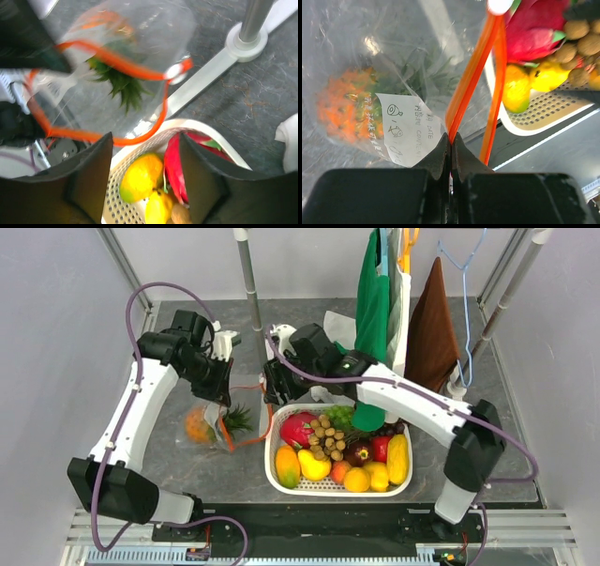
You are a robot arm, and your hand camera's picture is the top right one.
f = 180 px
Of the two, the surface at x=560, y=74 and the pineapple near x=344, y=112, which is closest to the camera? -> pineapple near x=344, y=112
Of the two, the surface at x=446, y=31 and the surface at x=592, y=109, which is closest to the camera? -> surface at x=446, y=31
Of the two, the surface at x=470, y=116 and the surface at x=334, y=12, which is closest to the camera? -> surface at x=334, y=12
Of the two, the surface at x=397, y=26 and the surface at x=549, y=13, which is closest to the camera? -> surface at x=549, y=13
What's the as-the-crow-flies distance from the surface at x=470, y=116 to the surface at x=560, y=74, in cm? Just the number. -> 18.0
